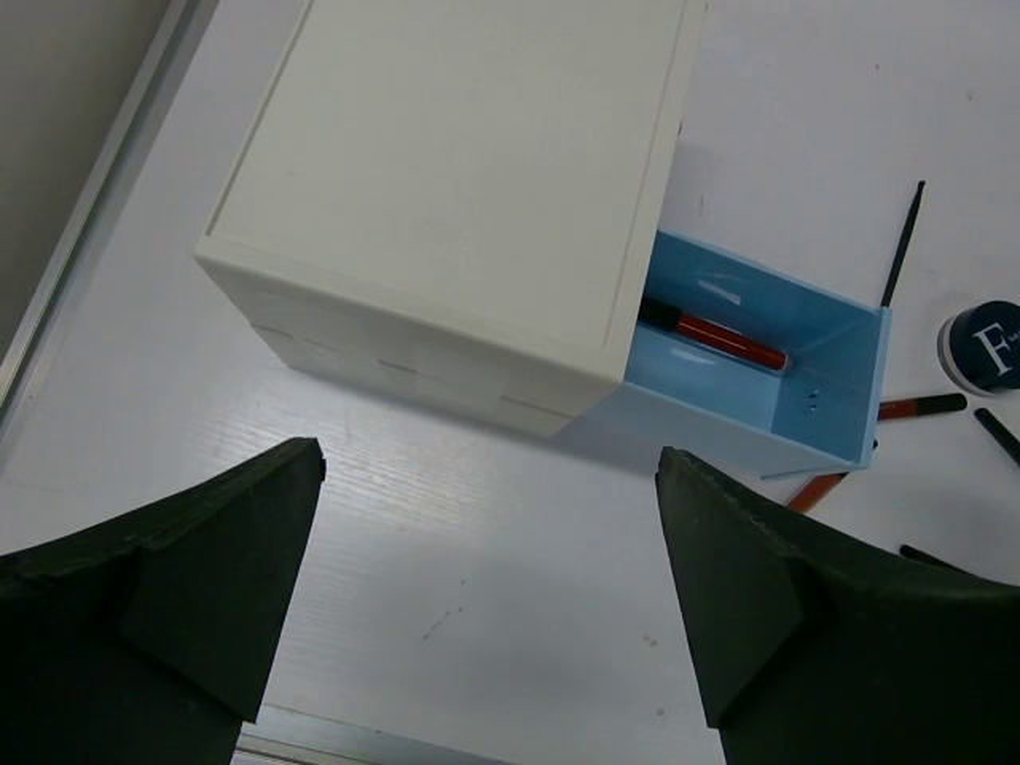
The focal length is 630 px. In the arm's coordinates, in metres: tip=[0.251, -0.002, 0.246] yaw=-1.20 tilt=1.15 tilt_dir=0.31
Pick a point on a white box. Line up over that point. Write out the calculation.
White box: pixel (431, 231)
Going straight down, the gripper lands at: (444, 518)
Gap right in the image ≈ -0.016 m
Gap up in the image ≈ 0.099 m
Image right, in the arm's axes = (cos(yaw), sin(yaw)) = (cos(-1.20), sin(-1.20)) = (0.362, -0.932)
Image up, in the arm's axes = (-sin(yaw), cos(yaw)) = (0.932, 0.362)
Move = gap right · image right + gap up · image up = -0.016 · (0.362, -0.932) + 0.099 · (0.932, 0.362) = (0.086, 0.051) m
Goal = tip + move = (0.251, -0.002) + (0.086, 0.051) = (0.337, 0.049) m
Length of the move = √(0.086² + 0.051²) = 0.100 m
Already lined up (within 0.02 m)? 0.100 ≥ 0.02, so no
